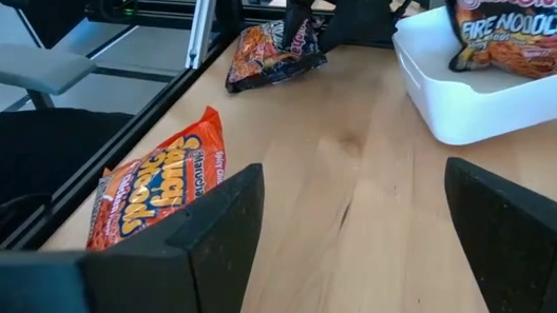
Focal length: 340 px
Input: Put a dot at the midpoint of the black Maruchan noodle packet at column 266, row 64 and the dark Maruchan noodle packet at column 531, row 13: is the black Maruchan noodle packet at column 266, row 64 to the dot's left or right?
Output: left
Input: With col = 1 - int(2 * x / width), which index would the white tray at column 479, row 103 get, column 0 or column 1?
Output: column 0
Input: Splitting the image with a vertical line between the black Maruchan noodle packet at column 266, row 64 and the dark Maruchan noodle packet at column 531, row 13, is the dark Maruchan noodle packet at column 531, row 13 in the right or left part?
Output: right
